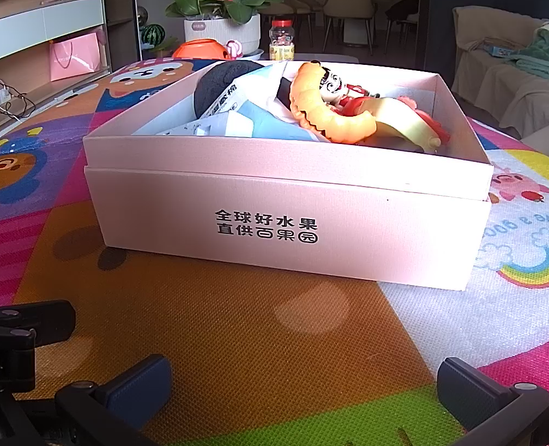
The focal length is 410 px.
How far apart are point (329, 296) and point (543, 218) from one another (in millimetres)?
165

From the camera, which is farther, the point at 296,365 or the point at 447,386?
the point at 296,365

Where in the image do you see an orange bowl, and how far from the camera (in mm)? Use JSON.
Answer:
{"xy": [203, 48], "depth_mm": 895}

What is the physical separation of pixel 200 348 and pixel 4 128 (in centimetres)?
201.1

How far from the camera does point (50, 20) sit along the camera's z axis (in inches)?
71.66

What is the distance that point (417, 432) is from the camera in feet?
0.403

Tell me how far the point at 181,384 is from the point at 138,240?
0.095 metres

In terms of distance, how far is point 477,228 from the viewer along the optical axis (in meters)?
0.160

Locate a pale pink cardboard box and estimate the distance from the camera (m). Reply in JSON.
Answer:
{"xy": [288, 218], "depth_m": 0.183}

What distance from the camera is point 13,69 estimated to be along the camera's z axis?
187.8cm

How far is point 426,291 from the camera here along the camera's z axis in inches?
7.22

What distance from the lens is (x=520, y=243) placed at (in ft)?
0.686

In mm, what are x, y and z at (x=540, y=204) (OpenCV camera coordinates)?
(188, -18, 245)

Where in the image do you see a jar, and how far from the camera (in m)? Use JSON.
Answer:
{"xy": [282, 41], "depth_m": 1.232}

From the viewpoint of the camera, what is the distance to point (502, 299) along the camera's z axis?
0.174m

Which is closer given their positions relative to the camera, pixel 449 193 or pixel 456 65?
pixel 449 193

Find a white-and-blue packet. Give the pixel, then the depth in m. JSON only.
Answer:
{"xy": [233, 119], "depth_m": 0.203}

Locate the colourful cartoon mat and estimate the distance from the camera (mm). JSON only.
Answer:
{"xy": [288, 332], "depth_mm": 168}

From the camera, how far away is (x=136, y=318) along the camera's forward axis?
0.177 m

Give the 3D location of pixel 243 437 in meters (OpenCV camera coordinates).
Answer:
(-0.012, 0.074, 0.126)

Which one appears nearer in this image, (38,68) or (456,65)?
(456,65)

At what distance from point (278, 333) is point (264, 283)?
0.106ft
